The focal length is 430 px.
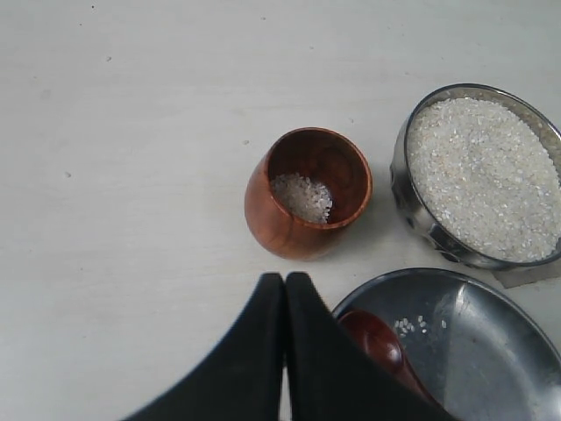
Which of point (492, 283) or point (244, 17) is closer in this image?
point (492, 283)

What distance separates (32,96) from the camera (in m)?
0.317

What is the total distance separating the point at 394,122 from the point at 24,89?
29.4 cm

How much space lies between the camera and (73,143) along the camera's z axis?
0.309m

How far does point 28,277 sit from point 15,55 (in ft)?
0.563

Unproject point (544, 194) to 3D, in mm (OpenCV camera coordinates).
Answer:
(188, 2, 308)

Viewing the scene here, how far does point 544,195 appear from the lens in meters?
0.307

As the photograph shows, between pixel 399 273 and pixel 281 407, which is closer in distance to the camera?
pixel 281 407

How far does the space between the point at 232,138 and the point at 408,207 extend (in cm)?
14.2

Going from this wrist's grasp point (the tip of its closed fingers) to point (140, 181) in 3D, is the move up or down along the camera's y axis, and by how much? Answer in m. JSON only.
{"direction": "up", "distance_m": 0.039}

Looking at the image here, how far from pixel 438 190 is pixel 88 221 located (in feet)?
0.769

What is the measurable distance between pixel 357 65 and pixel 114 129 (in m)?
0.220

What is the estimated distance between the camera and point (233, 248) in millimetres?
302

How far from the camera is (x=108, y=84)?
0.334 meters

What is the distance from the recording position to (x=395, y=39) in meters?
0.422

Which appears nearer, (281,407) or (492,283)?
(281,407)

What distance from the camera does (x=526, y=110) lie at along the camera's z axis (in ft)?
1.079

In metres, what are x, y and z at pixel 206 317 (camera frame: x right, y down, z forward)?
(-0.047, 0.082, 0.280)

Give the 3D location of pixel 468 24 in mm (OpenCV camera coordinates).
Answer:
(198, -174, 455)

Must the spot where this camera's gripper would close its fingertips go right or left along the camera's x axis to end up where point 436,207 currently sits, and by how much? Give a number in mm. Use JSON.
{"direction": "right", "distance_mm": 101}

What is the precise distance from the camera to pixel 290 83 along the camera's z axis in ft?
1.223

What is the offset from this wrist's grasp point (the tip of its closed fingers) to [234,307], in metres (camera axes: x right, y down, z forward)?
(-0.031, 0.045, 0.167)

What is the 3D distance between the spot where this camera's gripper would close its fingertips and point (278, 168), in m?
0.177

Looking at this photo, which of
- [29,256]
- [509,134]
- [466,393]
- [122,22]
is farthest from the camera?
[122,22]

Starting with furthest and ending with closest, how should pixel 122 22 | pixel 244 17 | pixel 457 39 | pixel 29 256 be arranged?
pixel 457 39, pixel 244 17, pixel 122 22, pixel 29 256

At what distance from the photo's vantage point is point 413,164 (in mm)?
298

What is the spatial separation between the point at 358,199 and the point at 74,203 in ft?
0.618
